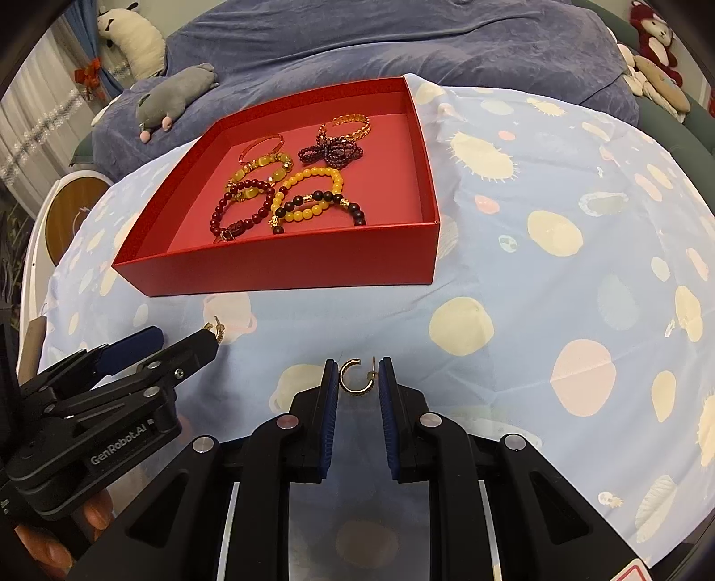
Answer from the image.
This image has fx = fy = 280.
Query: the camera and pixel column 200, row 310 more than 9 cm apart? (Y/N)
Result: Y
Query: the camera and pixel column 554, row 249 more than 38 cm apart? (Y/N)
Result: N
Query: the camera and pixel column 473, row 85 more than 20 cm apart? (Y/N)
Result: Y
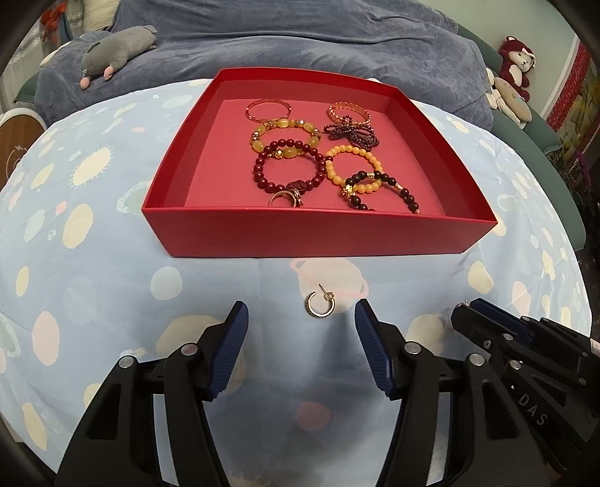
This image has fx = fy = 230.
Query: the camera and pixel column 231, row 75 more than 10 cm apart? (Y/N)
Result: Y
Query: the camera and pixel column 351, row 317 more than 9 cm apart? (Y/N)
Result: Y
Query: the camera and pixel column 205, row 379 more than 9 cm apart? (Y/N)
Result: N
